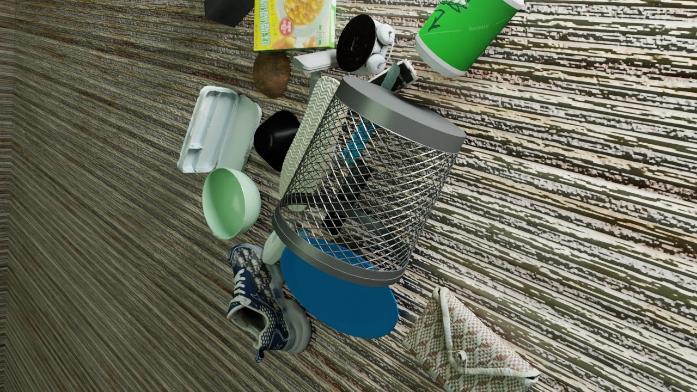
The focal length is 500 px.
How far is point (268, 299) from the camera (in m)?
0.940
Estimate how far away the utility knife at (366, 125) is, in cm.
81.8
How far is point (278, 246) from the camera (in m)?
0.969
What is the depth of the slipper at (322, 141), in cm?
90.6
